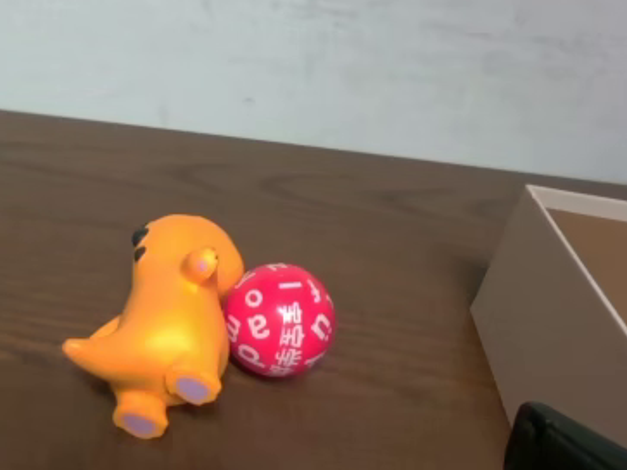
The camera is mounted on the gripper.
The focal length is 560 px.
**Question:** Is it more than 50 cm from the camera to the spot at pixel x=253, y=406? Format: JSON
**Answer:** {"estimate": false}

